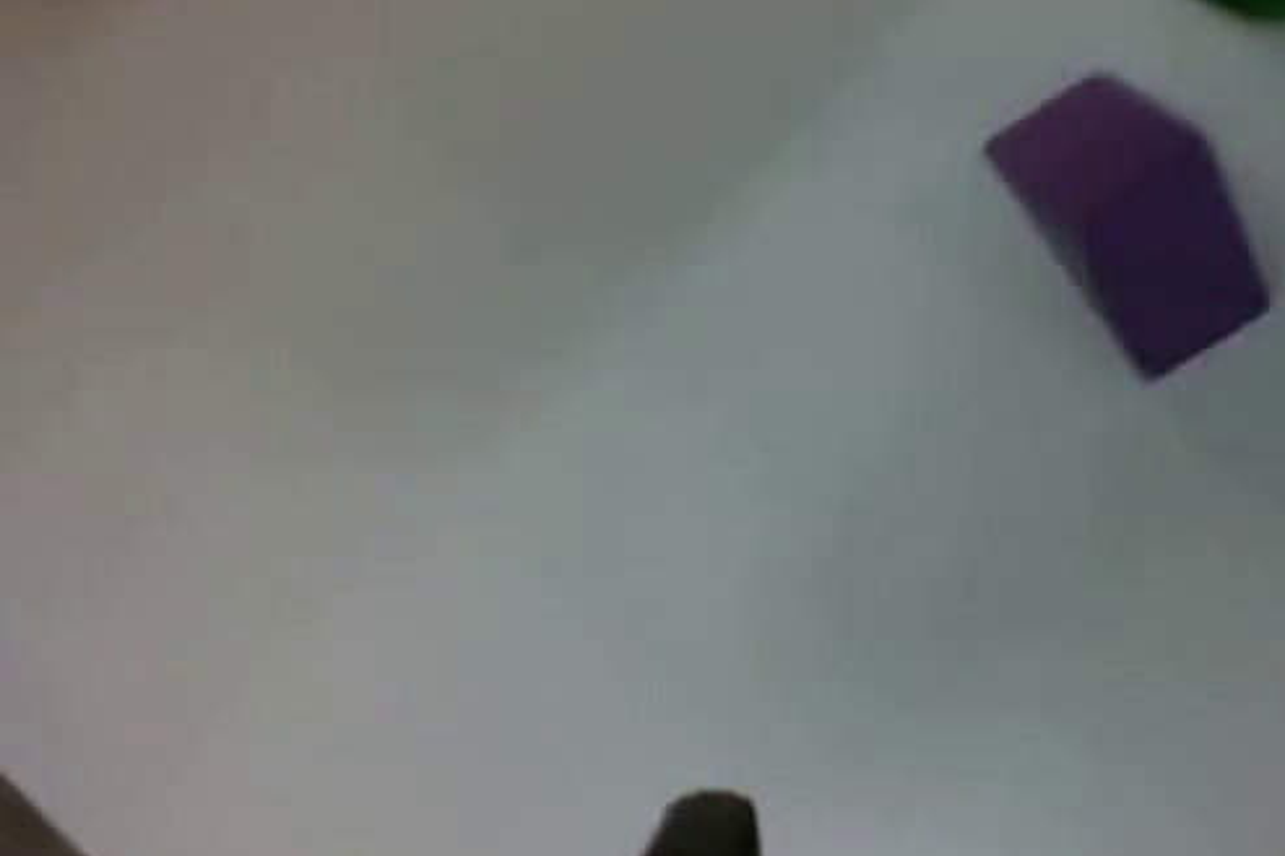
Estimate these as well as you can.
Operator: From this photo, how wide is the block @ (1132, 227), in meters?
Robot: Looks like 0.032 m.
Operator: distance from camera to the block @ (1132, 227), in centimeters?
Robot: Maybe 28.7 cm.
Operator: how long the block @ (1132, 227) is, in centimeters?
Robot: It's about 5.8 cm long.
